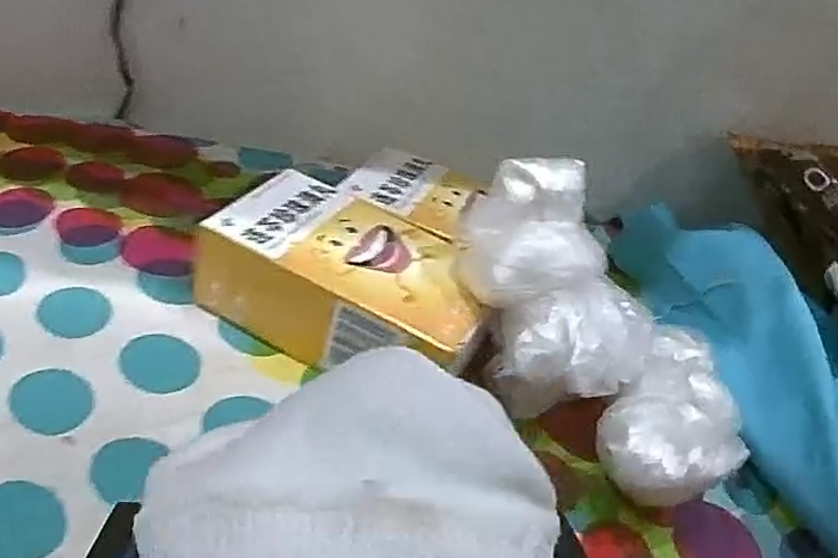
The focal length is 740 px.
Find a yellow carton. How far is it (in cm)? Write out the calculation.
Location: (310, 267)
Opposite edges: (204, 223), (475, 344)
Apparent size = sqrt((475 - 204)^2 + (344 - 223)^2) = 297 px
True size ≈ 8.7 cm
Depth = focal length * true size / apparent size = 740 * 8.7 / 297 = 21.7 cm
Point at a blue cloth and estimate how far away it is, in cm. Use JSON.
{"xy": [768, 363], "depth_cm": 22.6}
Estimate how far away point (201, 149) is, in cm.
31.4
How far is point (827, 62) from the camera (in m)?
0.28
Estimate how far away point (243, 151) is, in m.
0.32
